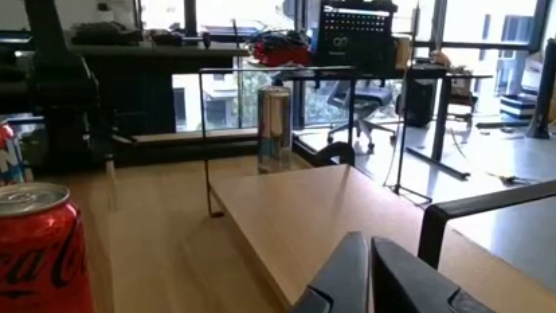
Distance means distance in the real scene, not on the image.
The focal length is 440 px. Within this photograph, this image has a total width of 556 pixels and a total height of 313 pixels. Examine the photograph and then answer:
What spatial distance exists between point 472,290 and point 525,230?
8.067ft

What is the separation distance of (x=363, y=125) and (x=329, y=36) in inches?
62.70

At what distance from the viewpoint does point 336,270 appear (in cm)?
8.0

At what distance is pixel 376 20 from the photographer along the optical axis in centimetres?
261.2

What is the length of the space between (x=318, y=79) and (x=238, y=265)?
2229 millimetres

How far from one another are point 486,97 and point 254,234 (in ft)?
17.23

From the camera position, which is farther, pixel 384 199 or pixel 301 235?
pixel 384 199

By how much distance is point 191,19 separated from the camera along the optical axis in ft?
5.14

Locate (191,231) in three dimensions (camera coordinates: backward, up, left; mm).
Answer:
(-527, -89, 99)

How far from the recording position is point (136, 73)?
3.750ft

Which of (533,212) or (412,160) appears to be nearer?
(533,212)

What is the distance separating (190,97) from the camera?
3685 millimetres

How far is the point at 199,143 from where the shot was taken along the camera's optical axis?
82.9 cm

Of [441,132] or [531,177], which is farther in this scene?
[441,132]

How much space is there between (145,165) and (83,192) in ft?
0.44

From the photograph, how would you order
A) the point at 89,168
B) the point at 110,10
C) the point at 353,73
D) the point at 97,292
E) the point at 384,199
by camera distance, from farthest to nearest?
the point at 110,10, the point at 353,73, the point at 89,168, the point at 384,199, the point at 97,292

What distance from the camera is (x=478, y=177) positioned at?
10.597 ft

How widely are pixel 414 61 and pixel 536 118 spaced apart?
2.35 metres

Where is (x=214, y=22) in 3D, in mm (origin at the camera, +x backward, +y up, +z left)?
(-3890, 1141, 525)

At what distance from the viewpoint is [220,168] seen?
741 mm

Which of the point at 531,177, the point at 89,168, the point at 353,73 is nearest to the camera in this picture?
the point at 89,168

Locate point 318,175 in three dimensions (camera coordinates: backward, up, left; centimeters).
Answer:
(-59.1, -2.6, -5.7)

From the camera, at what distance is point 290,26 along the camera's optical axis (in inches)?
159.28
